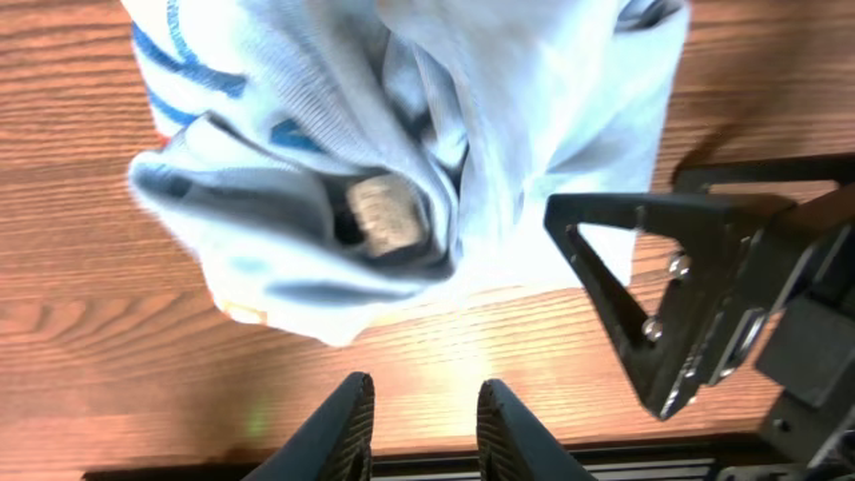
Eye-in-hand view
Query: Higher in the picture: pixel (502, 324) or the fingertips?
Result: pixel (502, 324)
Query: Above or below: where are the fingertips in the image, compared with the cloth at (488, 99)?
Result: below
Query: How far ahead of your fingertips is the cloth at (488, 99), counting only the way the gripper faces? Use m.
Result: 0.101 m
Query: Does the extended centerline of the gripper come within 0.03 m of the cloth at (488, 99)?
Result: no
